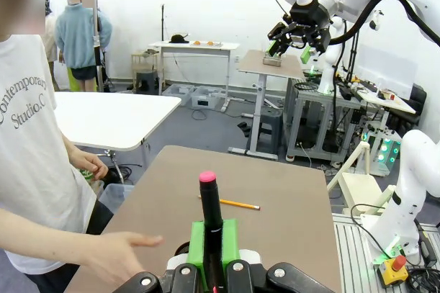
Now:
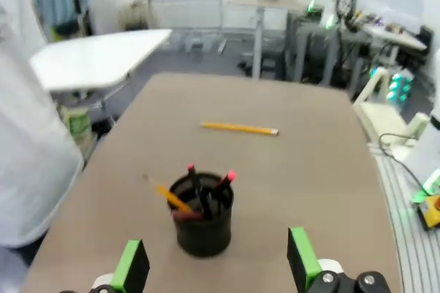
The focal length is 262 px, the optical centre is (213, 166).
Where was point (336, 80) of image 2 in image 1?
[329, 145]
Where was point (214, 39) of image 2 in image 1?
[219, 96]
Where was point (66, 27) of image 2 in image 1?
[83, 72]
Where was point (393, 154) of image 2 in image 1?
[362, 223]
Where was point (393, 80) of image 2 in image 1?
[383, 143]
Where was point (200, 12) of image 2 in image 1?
[208, 69]
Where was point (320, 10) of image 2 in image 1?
[320, 74]
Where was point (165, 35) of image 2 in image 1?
[175, 104]
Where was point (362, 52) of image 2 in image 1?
[354, 119]
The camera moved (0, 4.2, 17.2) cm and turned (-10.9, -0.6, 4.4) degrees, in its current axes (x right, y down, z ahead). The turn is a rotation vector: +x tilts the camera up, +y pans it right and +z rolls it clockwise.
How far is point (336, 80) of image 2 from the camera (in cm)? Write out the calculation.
Match in image 1: (329, 145)
Lens distortion: too large to triangulate
Estimated depth ≈ 226.2 cm
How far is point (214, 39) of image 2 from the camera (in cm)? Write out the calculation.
Match in image 1: (219, 96)
Lens distortion: too large to triangulate
Estimated depth ≈ 341.6 cm
